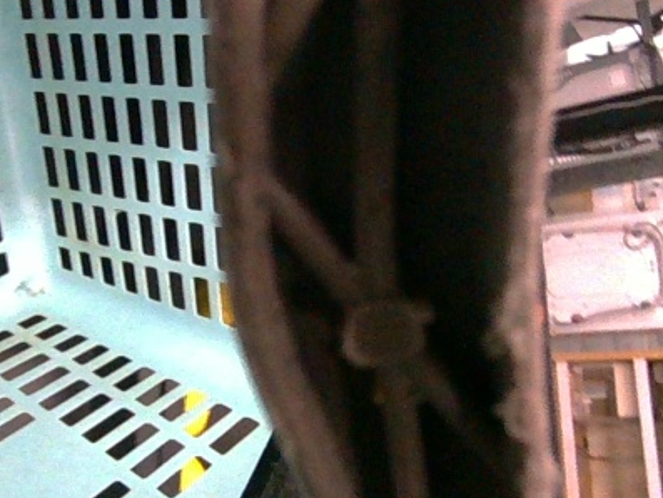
Operator: Checking: how far is the surface at [126, 89] from my camera right now? Answer in a sentence.
Robot: The surface at [126, 89] appears at a camera distance of 11.4 inches.
Operator: Please compare the surface at [132, 330] and the surface at [112, 490] and say which is nearer to the camera. Answer in a sentence.
Robot: Of the surface at [112, 490] and the surface at [132, 330], the one nearer the lens is the surface at [112, 490].
Operator: How far does the camera sit from the surface at [166, 239]? Answer in a sentence.
Robot: The range from the camera to the surface at [166, 239] is 12.3 inches.
Operator: From this vantage point, how far off is the surface at [194, 249]? Answer in a sentence.
Robot: Relative to the camera, the surface at [194, 249] sits at a depth of 12.2 inches.
Operator: Depth to the surface at [0, 406], please. Answer in a sentence.
Robot: Measured from the camera, the surface at [0, 406] is 11.1 inches away.
Operator: does the camera sit more than 23 inches from the surface at [4, 413]
Write 1 for yes and 0 for no.
Robot: 0
